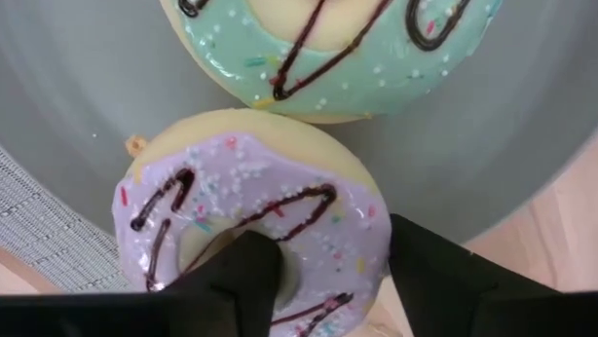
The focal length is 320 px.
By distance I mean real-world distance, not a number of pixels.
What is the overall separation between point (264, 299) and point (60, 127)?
0.368 feet

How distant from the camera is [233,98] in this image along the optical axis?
0.375 feet

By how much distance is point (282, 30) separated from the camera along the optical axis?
7.2 cm

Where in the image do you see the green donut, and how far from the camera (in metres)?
(330, 43), 0.073 metres

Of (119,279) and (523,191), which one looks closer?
(523,191)

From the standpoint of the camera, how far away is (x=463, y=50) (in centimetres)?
7.8

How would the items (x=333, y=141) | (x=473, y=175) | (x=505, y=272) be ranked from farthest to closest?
(x=473, y=175)
(x=333, y=141)
(x=505, y=272)

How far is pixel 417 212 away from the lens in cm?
12.7

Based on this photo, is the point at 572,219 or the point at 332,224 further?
the point at 572,219

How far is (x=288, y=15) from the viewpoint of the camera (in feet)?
0.23

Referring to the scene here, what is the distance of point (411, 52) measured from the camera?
75 mm

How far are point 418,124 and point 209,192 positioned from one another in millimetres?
77

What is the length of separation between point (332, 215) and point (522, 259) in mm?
113

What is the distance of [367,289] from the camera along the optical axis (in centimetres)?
9.0

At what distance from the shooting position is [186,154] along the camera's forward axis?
77mm

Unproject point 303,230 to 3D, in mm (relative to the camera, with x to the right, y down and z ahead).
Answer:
(1, 16, 83)

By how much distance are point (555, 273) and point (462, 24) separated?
0.436 ft

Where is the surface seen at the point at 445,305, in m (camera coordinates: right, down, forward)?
(0.032, 0.030, 0.069)
